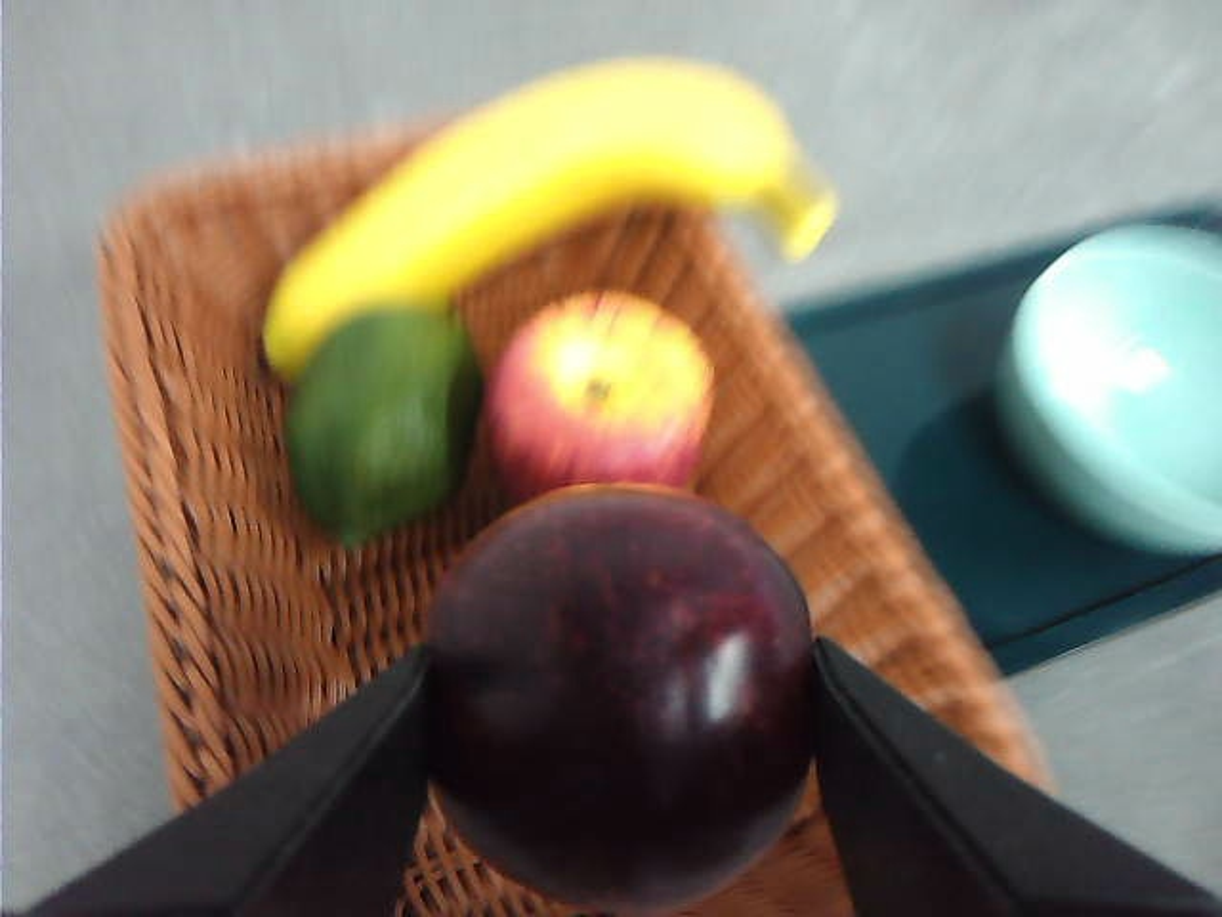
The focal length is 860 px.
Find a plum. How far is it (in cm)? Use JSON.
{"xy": [621, 692], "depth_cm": 9.9}
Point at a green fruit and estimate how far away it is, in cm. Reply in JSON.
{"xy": [384, 409], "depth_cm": 25.4}
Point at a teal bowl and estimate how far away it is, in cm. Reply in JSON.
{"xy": [1110, 381], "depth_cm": 35.4}
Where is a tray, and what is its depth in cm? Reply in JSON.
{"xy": [905, 354], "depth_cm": 35.9}
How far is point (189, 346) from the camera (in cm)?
27.5
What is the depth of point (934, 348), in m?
0.361
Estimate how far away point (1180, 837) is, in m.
0.275
